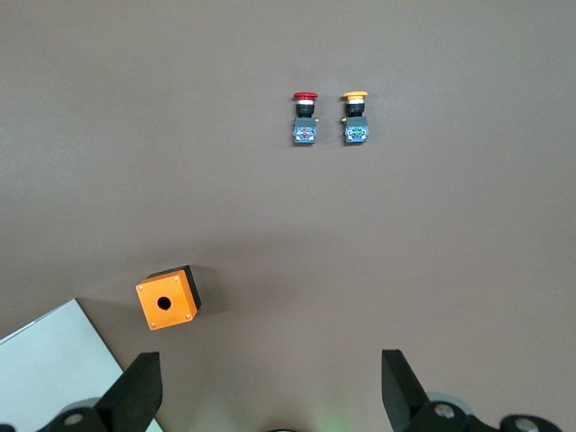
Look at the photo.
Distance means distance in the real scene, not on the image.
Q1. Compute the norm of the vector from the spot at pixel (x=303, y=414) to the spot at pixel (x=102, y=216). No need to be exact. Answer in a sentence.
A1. I get 50 cm.

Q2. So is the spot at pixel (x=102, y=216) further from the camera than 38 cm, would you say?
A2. yes

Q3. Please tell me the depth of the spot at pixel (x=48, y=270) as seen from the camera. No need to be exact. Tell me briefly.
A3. Around 65 cm.

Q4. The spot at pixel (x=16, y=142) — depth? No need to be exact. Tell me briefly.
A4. Roughly 62 cm from the viewpoint.

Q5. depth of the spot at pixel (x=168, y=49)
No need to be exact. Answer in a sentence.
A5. The depth is 60 cm.

